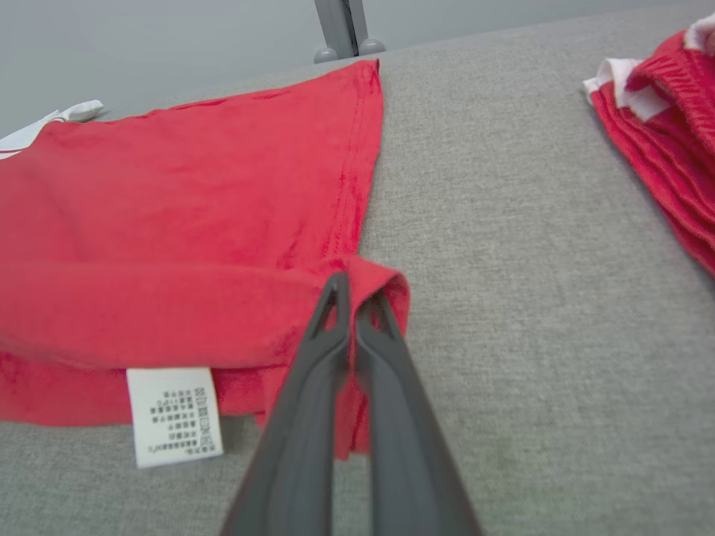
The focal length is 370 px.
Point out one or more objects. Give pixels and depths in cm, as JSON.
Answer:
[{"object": "white care label", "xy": [174, 414], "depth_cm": 11.3}, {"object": "garment", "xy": [106, 224], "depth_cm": 19.7}]

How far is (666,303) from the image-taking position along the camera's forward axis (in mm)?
123

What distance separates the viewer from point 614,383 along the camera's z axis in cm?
11.4

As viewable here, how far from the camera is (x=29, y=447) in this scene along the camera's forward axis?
14.2cm

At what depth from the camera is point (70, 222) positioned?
207mm

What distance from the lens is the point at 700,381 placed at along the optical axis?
10.9 centimetres

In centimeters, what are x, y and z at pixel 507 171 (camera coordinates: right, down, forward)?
(7.0, -4.5, 16.9)

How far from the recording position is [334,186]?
0.179 metres

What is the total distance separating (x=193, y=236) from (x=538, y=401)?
165mm

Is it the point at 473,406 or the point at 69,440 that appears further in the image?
the point at 69,440

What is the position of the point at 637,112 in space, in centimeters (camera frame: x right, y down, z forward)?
(12.9, -7.2, 16.3)

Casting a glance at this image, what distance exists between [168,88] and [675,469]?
0.748m

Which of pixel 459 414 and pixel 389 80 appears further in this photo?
pixel 389 80

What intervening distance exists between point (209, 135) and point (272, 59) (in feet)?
1.310

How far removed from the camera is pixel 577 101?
0.618 ft

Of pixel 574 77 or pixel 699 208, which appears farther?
pixel 574 77

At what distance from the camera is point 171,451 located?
0.362 feet
